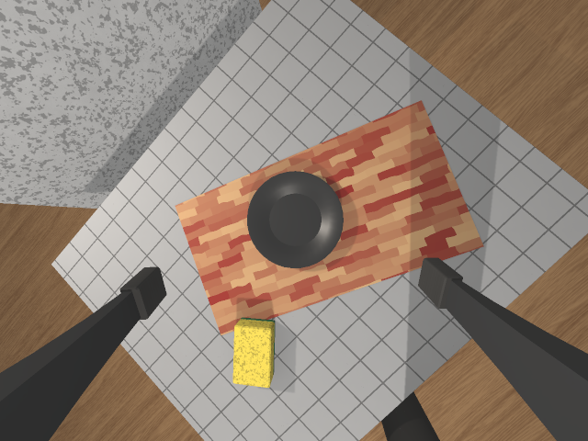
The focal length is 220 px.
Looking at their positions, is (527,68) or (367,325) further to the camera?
(527,68)

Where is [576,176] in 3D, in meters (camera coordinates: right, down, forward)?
(1.464, -0.226, 1.140)

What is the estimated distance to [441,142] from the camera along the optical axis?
0.363m

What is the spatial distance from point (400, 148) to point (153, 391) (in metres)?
1.970

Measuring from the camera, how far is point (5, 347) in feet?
5.215

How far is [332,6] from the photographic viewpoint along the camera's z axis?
387 millimetres

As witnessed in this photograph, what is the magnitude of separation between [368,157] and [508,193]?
224 millimetres

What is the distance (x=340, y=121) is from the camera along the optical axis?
384mm

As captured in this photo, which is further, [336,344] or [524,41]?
[524,41]

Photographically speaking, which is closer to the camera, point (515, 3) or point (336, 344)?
point (336, 344)

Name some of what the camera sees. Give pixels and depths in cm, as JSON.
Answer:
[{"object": "plate", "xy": [295, 220], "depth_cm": 38.8}, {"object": "sponge", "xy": [254, 352], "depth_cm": 36.6}]

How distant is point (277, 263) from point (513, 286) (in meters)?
0.377

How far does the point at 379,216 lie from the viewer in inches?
14.73

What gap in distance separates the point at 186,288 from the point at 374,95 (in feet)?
1.605

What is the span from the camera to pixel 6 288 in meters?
1.590

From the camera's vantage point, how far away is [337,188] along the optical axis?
0.383m

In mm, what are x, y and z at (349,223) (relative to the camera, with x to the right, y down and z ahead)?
(96, 6, 380)

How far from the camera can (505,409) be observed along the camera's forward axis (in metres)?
1.176
